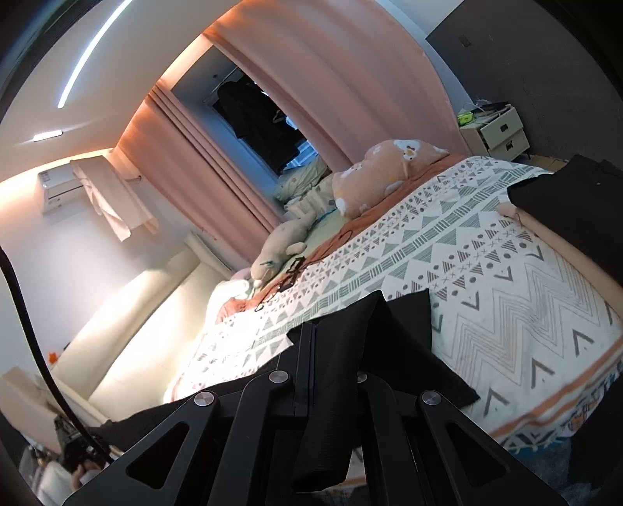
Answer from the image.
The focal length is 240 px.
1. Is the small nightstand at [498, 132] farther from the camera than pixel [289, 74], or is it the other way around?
pixel [289, 74]
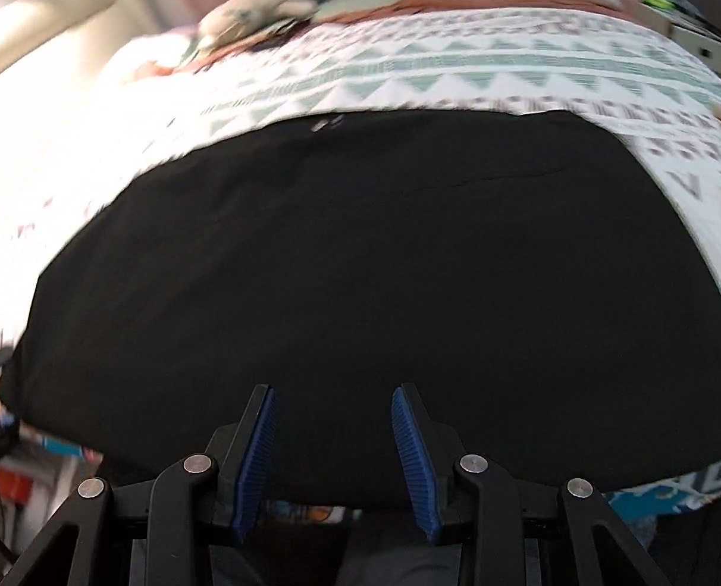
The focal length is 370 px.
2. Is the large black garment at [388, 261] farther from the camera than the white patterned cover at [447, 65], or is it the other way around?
the white patterned cover
